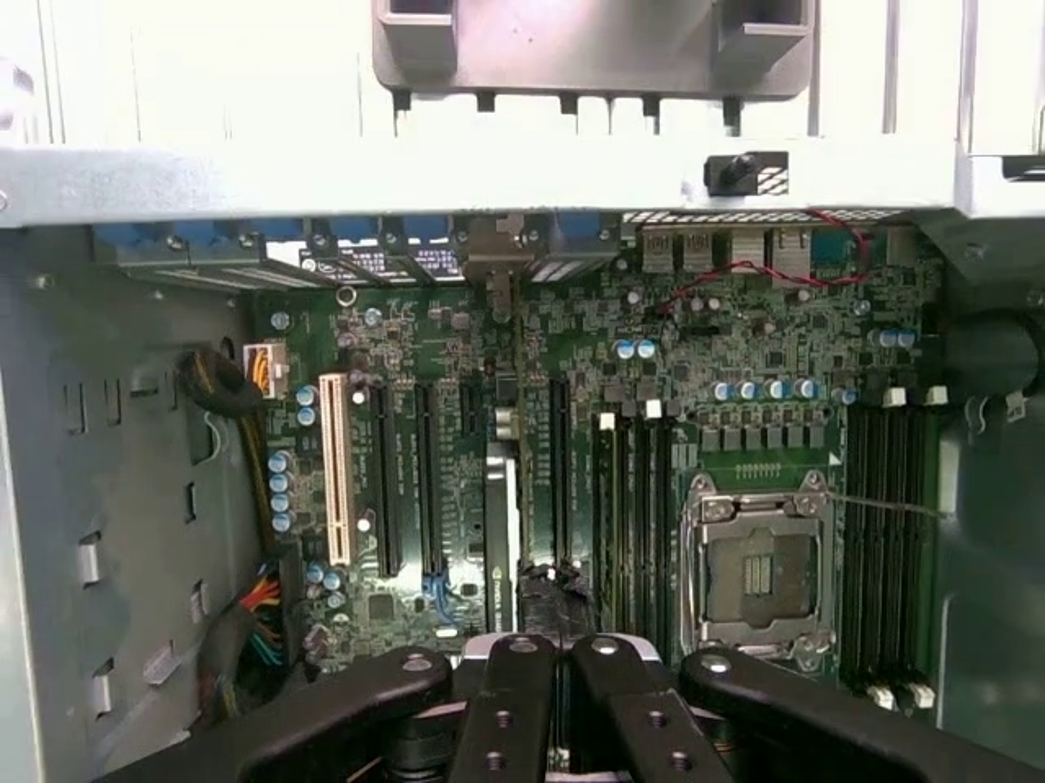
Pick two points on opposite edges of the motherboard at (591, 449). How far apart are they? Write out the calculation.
Actual span ≈ 31.2 cm
Edge pixels: (269, 439), (925, 460)
Span in pixels = sqrt((925 - 269)^2 + (460 - 439)^2) = 656 px
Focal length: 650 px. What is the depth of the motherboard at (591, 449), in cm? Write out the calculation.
Distance from the camera = focal length * actual span / span in pixels = 650 * 31.2 / 656 = 30.9 cm
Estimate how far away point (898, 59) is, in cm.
31.3
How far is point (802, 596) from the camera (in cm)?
31.3
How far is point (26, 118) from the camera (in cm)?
28.7
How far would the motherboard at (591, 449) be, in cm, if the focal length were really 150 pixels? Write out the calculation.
Distance from the camera = focal length * actual span / span in pixels = 150 * 31.2 / 656 = 7.1 cm
